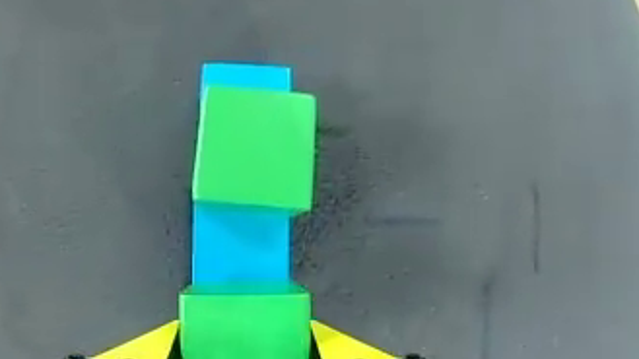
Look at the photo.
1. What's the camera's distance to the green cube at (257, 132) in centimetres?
10.1 cm or so.
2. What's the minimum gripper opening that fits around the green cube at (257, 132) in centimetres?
That'd be about 2.9 cm.
